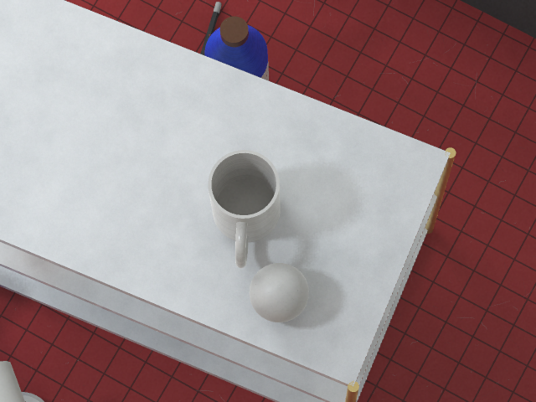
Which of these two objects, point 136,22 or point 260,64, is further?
point 136,22

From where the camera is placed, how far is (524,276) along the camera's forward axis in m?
1.94

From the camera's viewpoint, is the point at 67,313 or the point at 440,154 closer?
the point at 440,154

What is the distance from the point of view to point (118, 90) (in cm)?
170.9

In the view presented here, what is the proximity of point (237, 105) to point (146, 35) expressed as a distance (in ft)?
0.39

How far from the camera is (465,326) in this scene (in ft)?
6.33

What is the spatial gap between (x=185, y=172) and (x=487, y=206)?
17.35 inches

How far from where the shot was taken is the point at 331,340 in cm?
163.4

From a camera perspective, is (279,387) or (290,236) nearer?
(290,236)

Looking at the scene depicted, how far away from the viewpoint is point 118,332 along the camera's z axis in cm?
192.0

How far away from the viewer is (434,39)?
6.645ft

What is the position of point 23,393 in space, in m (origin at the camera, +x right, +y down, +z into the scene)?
(-0.270, 0.212, 1.883)

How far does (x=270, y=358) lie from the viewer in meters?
1.77

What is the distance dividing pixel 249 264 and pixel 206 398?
304 millimetres

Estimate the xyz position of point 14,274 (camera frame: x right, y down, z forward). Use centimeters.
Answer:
(-28.8, 8.3, 194.0)

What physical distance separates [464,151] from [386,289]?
385 millimetres

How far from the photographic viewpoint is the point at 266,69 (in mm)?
1883
